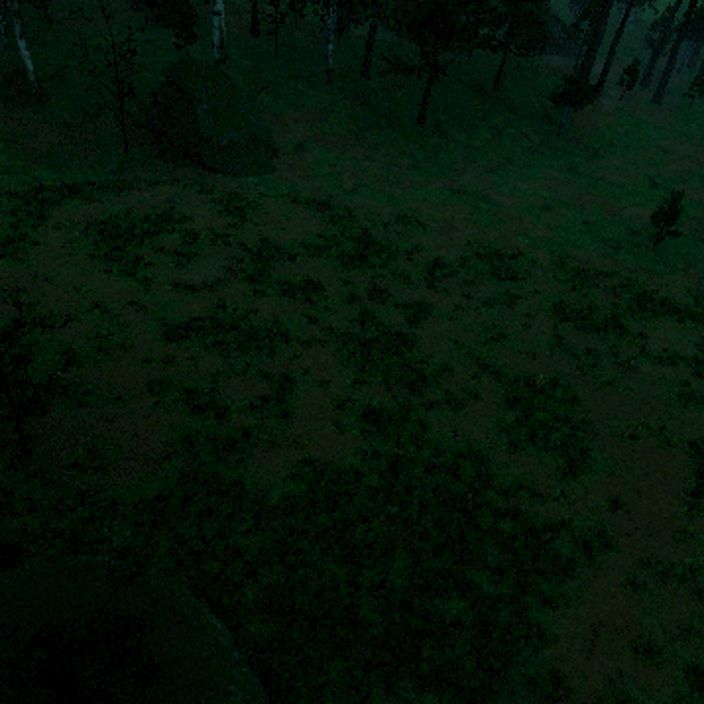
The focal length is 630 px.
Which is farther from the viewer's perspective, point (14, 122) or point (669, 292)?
point (14, 122)

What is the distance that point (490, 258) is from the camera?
36.2 m

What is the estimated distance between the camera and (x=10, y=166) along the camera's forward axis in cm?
3713

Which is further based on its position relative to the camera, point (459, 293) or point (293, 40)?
point (293, 40)

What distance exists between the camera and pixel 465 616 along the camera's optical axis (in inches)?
654

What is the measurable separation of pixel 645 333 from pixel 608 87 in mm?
45473

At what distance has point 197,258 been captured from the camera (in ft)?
99.8

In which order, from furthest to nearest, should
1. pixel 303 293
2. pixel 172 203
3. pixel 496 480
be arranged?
pixel 172 203, pixel 303 293, pixel 496 480

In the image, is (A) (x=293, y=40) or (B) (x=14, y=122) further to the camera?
(A) (x=293, y=40)

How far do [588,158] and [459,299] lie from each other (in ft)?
92.3

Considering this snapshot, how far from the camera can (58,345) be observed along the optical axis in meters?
23.6

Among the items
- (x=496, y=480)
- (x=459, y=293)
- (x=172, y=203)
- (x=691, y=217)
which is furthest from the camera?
(x=691, y=217)

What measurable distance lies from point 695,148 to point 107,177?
5023 cm

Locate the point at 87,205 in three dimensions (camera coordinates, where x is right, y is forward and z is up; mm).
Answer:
(-13287, 33247, 7215)

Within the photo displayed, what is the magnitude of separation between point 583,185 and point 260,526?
3882cm

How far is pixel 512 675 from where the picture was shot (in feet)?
50.4

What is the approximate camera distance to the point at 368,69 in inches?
2038

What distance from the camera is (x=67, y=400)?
21395mm

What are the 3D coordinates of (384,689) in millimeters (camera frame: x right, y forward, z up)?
(793, 14660, -8277)

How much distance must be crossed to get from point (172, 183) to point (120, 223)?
6.14 metres

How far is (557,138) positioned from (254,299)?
119 feet

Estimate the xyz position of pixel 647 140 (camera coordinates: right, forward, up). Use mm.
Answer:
(26281, 56660, 18482)

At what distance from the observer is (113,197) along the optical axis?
113ft
